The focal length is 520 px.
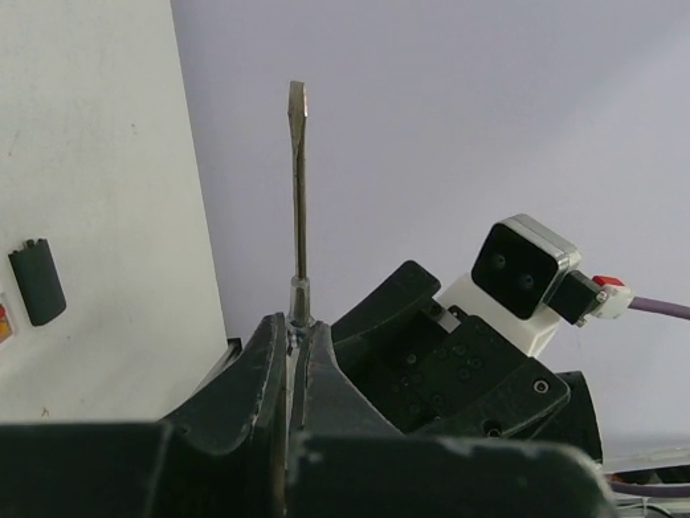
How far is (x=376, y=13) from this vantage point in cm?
71.7

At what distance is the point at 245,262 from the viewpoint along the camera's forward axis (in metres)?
0.793

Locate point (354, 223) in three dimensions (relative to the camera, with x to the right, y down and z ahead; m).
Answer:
(0.013, -0.052, 0.775)

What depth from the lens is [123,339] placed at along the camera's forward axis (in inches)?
18.77

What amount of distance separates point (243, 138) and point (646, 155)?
1.862 ft

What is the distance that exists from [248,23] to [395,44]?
0.678ft

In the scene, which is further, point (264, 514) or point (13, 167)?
point (13, 167)

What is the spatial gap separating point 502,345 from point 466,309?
35mm

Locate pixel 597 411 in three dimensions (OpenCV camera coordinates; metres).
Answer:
(0.404, 0.244, 0.848)

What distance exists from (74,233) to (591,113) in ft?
2.192

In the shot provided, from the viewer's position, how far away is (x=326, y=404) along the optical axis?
0.086 metres

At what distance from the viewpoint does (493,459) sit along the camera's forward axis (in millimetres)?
33

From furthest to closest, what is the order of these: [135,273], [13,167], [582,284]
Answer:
[135,273]
[13,167]
[582,284]

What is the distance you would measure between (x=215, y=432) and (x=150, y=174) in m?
0.556

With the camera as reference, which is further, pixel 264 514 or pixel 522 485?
pixel 264 514

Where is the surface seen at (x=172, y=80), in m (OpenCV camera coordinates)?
(-0.225, -0.233, 0.670)

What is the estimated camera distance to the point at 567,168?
0.751 meters

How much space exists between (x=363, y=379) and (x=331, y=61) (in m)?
0.581

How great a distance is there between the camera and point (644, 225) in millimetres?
766

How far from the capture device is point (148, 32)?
613 mm

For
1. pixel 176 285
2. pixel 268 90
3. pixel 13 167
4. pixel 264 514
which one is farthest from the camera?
pixel 268 90

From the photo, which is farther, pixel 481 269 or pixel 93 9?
pixel 93 9

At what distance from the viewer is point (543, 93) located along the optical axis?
730 mm
